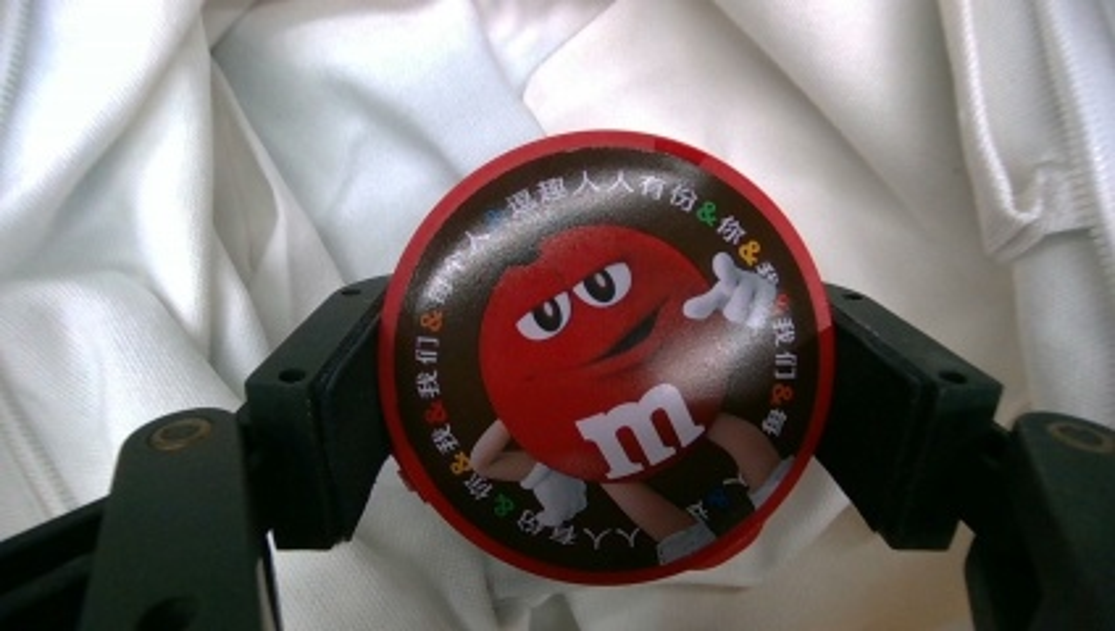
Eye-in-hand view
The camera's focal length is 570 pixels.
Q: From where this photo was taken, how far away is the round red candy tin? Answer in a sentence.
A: The camera's distance to the round red candy tin comes out to 75 millimeters.
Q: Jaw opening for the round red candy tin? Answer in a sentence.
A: Measured across, the round red candy tin comes to 62 millimeters.
